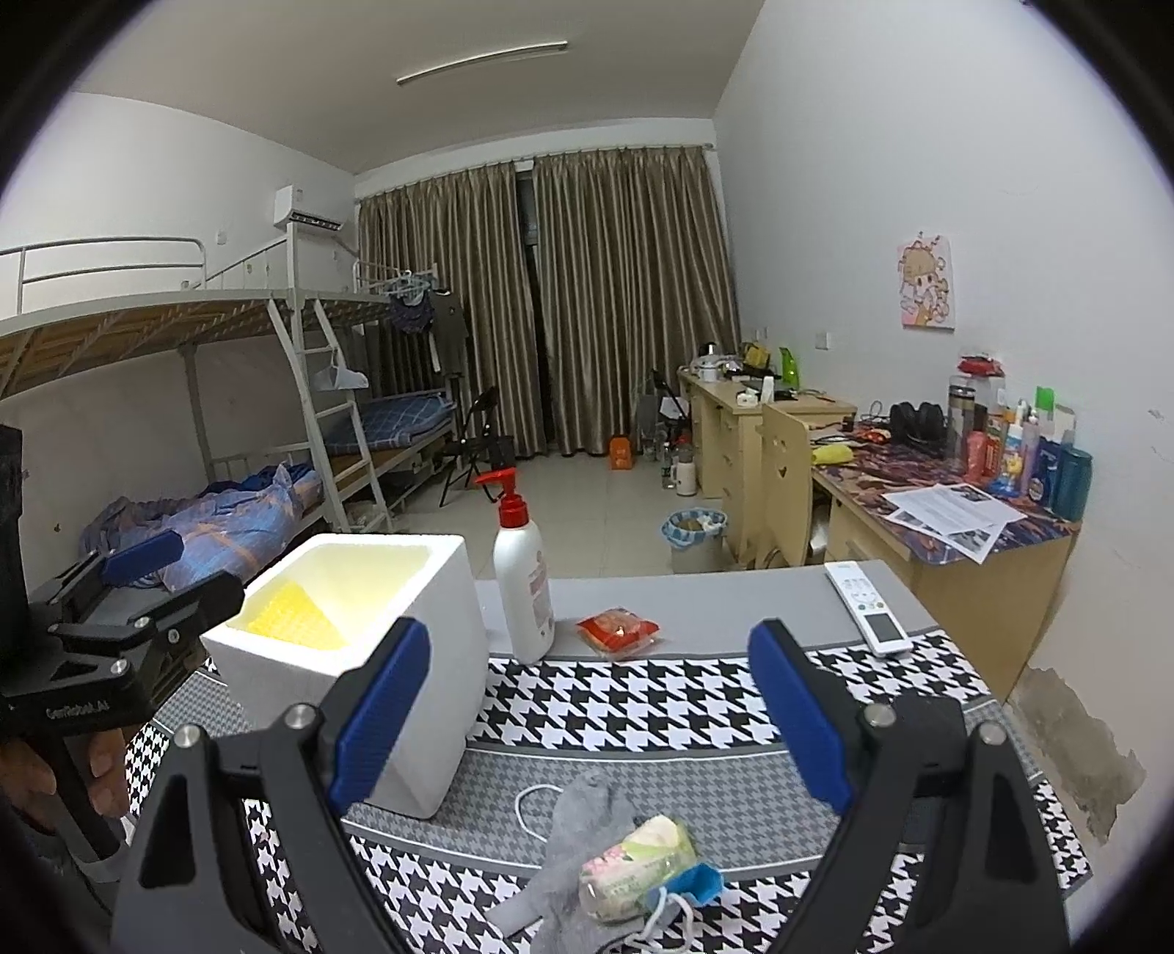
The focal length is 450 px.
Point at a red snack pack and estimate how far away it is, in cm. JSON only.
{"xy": [618, 630], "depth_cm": 44.9}
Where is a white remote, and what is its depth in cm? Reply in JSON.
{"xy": [870, 610], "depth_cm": 42.6}
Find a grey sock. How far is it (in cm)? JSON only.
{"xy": [580, 845], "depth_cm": 22.7}
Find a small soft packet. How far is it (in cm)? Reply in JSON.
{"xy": [635, 867], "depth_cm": 18.3}
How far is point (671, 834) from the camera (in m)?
0.21
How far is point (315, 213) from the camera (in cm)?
275.8
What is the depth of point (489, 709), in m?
0.38
